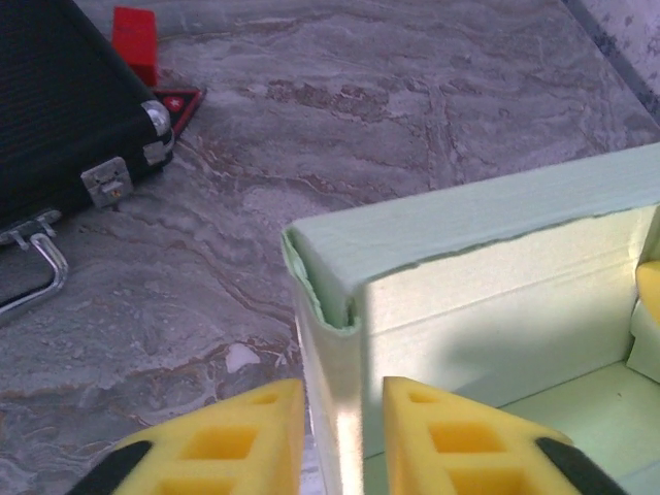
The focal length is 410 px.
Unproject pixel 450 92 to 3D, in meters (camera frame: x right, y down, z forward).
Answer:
(0.123, -0.167, 0.432)

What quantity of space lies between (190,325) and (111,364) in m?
0.050

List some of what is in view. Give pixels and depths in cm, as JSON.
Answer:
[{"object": "small red block", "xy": [134, 41], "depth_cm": 31.0}, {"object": "metal handle", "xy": [59, 270], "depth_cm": 24.5}]

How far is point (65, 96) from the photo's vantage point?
236mm

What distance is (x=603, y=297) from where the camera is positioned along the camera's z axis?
144mm

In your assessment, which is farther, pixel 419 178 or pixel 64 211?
pixel 419 178

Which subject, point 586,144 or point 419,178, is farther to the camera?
point 586,144

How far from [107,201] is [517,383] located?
261 mm

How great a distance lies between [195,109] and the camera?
1.087 ft

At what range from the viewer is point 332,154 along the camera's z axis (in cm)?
35.6

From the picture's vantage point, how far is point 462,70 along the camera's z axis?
45.2cm

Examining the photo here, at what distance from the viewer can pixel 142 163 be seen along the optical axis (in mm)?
268

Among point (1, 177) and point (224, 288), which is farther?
point (224, 288)

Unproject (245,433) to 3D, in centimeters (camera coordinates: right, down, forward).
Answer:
(-1.6, 3.2, 7.0)

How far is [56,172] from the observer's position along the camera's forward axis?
0.737 ft

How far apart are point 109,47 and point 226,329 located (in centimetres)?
20.1

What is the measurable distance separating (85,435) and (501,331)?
0.233m

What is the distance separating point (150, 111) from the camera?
248 millimetres
